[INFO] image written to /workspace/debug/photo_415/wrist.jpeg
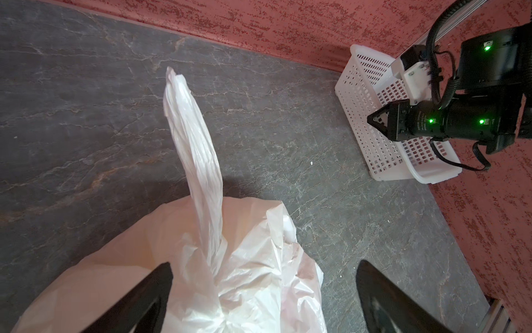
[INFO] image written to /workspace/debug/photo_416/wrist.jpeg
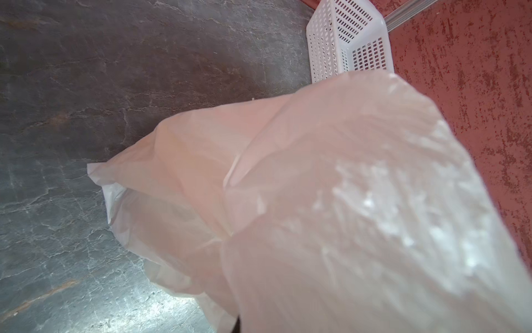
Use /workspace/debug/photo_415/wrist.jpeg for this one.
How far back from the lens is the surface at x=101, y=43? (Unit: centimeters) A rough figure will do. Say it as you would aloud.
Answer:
Twenty-nine centimetres.
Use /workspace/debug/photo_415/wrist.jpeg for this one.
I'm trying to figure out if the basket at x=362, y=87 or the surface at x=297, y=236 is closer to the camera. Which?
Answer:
The surface at x=297, y=236.
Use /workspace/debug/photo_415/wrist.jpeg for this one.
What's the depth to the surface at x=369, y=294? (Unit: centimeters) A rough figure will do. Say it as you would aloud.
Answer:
Eight centimetres.
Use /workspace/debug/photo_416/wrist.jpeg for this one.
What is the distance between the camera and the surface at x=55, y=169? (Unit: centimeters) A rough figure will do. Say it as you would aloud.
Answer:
Twenty centimetres.
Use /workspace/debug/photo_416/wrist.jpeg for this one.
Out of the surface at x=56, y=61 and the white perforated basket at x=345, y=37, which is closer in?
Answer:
The surface at x=56, y=61.
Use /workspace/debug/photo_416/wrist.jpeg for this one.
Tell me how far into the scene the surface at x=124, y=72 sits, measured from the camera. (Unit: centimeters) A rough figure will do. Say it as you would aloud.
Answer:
Twenty-five centimetres.
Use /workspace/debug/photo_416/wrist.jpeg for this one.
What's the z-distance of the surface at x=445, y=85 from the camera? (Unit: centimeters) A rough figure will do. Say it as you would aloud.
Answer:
Fifty-three centimetres.
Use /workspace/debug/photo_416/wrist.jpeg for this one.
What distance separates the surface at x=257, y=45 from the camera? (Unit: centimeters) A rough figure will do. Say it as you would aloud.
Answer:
Thirty-nine centimetres.
